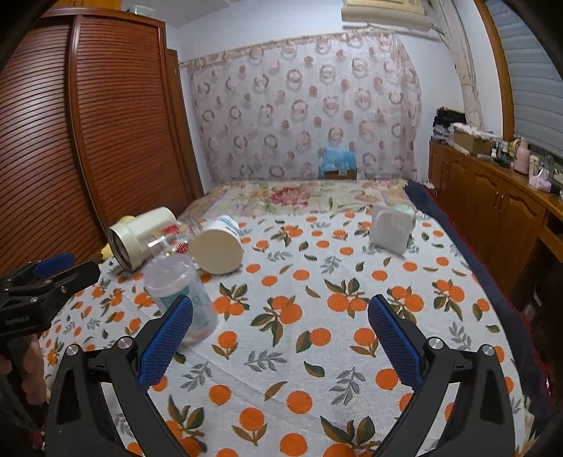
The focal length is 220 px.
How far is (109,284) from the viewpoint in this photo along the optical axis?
305mm

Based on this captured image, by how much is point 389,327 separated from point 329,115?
2163 millimetres

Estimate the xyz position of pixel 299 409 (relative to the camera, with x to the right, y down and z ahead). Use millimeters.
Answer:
(16, 139, 132)

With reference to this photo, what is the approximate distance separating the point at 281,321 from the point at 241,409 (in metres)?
0.10

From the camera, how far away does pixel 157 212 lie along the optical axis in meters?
0.38

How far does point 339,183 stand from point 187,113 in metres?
1.80

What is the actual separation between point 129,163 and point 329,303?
3.763 feet

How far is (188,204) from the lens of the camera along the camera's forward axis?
140.8 centimetres

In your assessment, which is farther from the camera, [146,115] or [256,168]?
[256,168]

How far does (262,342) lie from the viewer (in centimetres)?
19.8

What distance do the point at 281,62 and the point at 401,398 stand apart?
235.1 cm

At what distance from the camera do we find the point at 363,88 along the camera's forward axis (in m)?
1.59

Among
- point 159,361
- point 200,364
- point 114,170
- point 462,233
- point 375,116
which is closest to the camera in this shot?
point 159,361

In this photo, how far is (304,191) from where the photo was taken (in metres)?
1.35

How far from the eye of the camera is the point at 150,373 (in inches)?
2.25

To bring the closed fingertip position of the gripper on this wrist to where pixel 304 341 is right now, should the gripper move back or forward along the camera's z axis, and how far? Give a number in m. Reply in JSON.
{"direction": "forward", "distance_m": 0.063}

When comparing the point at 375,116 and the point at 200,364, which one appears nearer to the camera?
the point at 200,364

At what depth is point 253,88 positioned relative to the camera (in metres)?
1.79

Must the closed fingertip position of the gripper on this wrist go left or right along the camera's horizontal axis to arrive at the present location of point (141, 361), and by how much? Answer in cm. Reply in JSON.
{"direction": "left", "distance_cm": 5.1}

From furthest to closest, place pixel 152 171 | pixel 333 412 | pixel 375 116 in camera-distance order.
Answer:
pixel 375 116, pixel 152 171, pixel 333 412

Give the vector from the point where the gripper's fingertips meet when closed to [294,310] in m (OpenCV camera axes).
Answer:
(0.015, 0.045, 0.099)

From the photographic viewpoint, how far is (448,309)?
181mm

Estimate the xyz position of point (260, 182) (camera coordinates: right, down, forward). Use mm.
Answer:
(-147, -393, 1546)

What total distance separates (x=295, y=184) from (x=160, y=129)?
0.99 m

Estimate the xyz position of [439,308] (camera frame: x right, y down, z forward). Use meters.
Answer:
(0.179, 0.081, 0.186)

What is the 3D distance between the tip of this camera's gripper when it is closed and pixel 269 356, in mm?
94

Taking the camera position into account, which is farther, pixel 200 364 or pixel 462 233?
pixel 462 233
